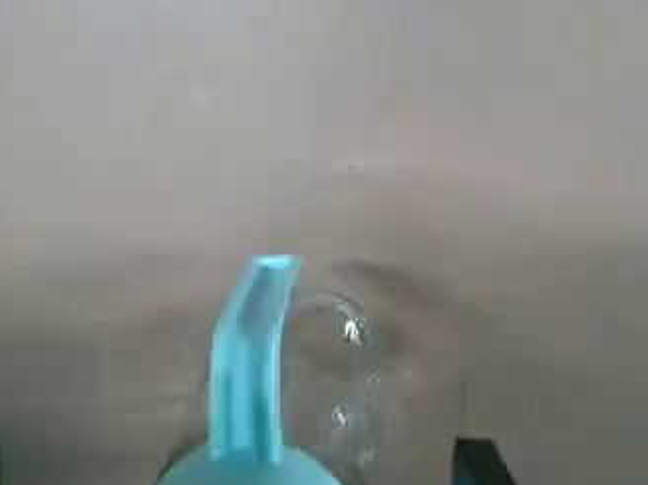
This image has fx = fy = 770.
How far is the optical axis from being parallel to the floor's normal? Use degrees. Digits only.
12

